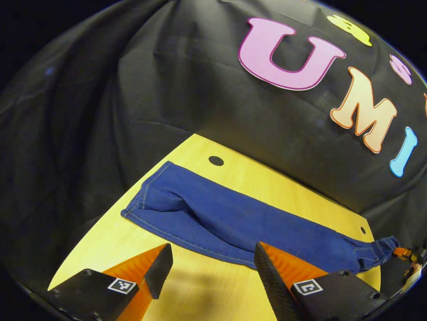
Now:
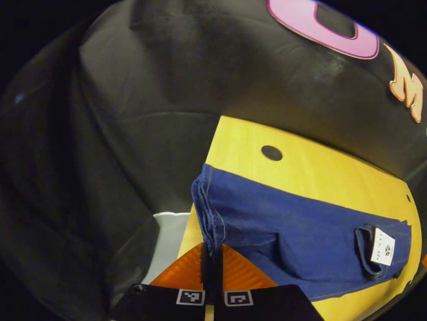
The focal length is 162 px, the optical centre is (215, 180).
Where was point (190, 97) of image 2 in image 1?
[176, 116]
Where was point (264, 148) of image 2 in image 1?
[211, 157]
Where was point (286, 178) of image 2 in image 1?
[216, 175]
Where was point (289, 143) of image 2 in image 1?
[235, 159]
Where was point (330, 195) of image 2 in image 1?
[252, 196]
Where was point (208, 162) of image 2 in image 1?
[166, 157]
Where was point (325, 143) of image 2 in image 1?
[271, 165]
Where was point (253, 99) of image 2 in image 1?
[215, 124]
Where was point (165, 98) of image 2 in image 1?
[160, 113]
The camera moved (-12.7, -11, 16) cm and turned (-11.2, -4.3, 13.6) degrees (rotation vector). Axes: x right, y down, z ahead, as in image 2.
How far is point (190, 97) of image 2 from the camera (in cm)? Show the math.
Match in image 1: (176, 116)
Lens distortion: too large to triangulate
Depth: about 38.3 cm
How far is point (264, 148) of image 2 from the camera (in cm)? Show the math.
Match in image 1: (211, 157)
Lens distortion: too large to triangulate
Depth: about 38.0 cm
